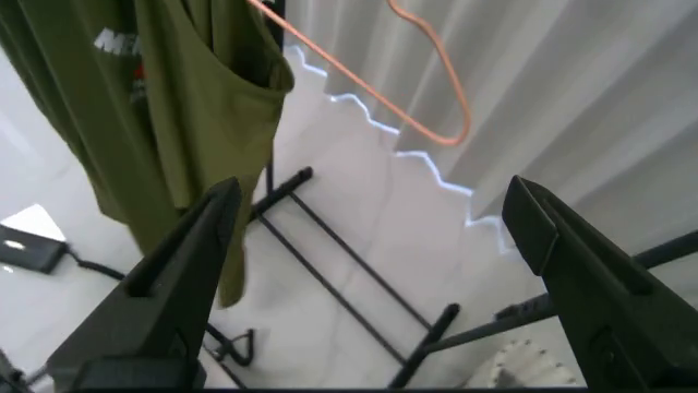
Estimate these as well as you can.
What's the z-distance of the spot at (291, 144) from the camera? Round it.
=> 1.4 m
What depth does the camera see the spot at (347, 249) at? Round it.
=> 1.2 m
What is the true 3D distance from the spot at (55, 147) to the spot at (353, 284)? Round it.
=> 1.2 m
